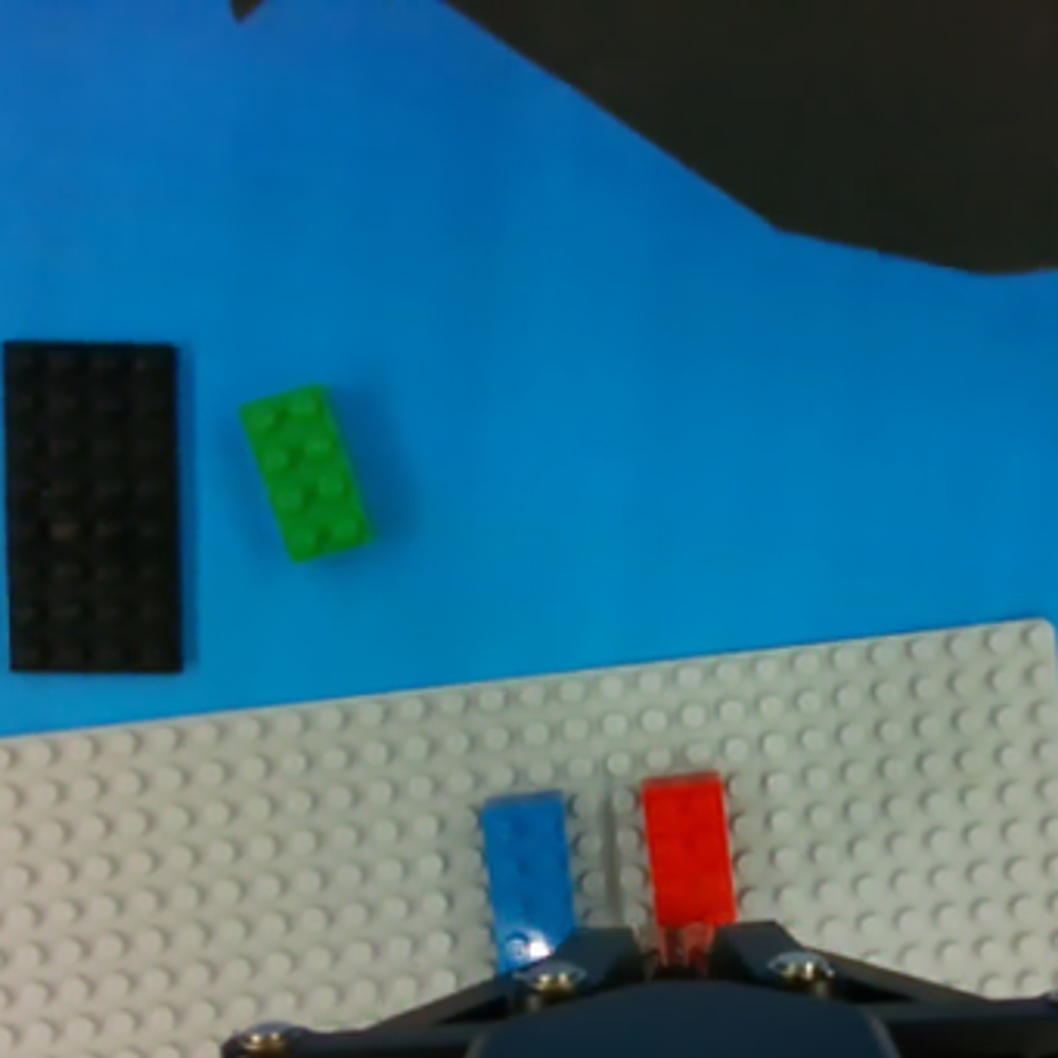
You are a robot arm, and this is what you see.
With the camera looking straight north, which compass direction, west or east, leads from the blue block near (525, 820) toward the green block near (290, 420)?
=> west
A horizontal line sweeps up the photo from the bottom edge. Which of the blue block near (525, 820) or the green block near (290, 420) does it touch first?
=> the blue block
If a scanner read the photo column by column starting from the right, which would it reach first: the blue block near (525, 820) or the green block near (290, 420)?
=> the blue block
